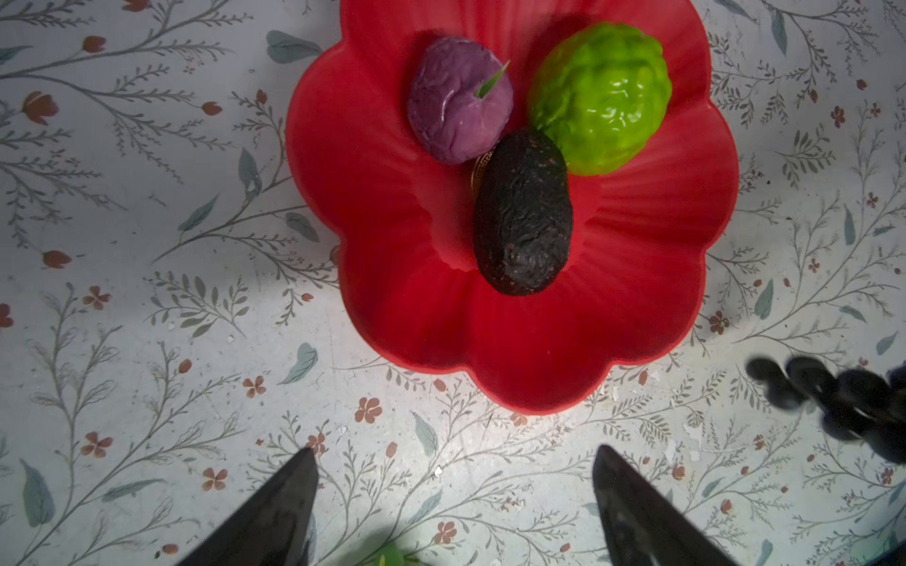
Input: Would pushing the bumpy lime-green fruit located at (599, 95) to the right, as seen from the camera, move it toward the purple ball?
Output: no
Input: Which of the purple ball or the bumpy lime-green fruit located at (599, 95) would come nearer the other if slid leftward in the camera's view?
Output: the bumpy lime-green fruit
